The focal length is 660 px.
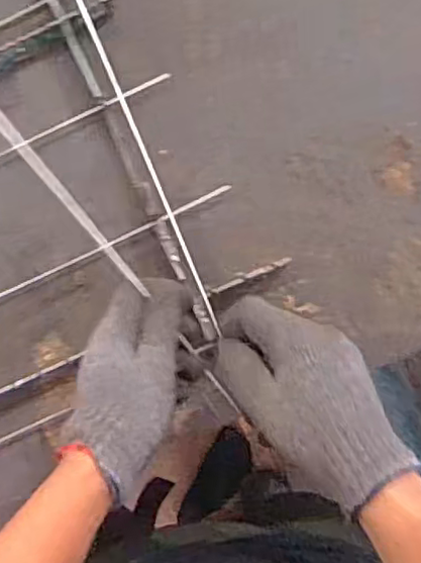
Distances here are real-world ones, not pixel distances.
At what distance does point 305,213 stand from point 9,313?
274mm

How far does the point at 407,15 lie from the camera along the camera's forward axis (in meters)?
0.624

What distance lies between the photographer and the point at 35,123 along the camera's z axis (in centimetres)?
59.1

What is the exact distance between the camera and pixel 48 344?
1.849ft

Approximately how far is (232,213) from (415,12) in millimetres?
239

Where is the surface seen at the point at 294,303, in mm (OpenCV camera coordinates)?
(71, 20, 580)

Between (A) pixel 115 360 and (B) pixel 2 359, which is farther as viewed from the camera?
(B) pixel 2 359

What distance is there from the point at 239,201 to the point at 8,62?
0.793 ft

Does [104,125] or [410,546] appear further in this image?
[104,125]

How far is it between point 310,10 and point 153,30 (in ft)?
0.461

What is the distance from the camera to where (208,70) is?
1.994 feet

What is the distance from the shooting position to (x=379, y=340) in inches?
22.80

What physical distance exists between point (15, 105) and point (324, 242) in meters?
0.301

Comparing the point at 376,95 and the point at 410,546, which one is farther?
the point at 376,95

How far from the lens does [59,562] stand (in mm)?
384

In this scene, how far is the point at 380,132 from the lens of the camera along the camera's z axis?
60.3 cm

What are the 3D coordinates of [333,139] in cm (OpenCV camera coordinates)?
(10.5, -12.2, 60.3)

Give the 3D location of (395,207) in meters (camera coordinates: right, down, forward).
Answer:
(0.157, -0.062, 0.597)

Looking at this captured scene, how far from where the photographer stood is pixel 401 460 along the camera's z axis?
0.420 metres

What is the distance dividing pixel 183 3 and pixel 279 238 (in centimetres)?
23.1

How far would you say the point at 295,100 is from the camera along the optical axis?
608 millimetres
